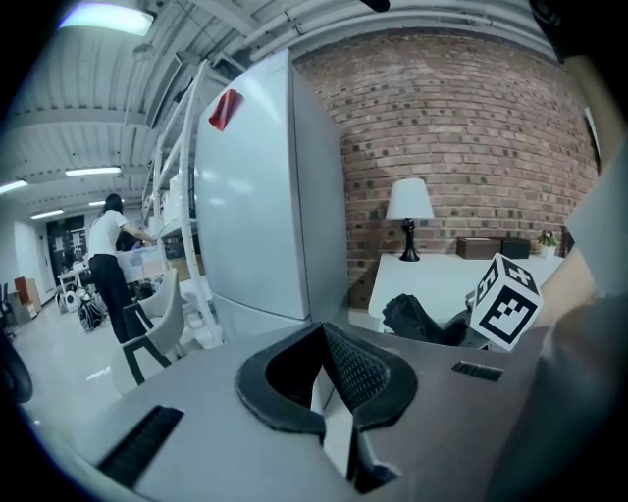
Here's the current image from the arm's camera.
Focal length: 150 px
1. distance camera the spot at pixel 242,303
a) 0.465 m b) 0.978 m
a
2. Tell me the distance from the camera to the spot at pixel 286,289.
a) 0.627 m b) 0.368 m
b
3. Tell me the distance from the viewpoint to the spot at pixel 381,235.
a) 1.658 m b) 0.807 m c) 0.393 m d) 0.191 m
b
4. What's the depth of the spot at pixel 261,242 in this frame?
a) 0.187 m b) 0.047 m c) 0.372 m d) 0.094 m
c
5. How much deeper does the spot at pixel 203,206 sit in the image than the spot at pixel 245,159?
a) 0.073 m b) 0.231 m c) 0.129 m d) 0.411 m
c
6. Let me check the distance from the spot at pixel 203,206 to the spot at pixel 420,174.
a) 0.701 m b) 1.023 m c) 2.179 m d) 1.493 m
b
7. The spot at pixel 420,174: more than 1 m from the lens or not?
a) No b) Yes
a
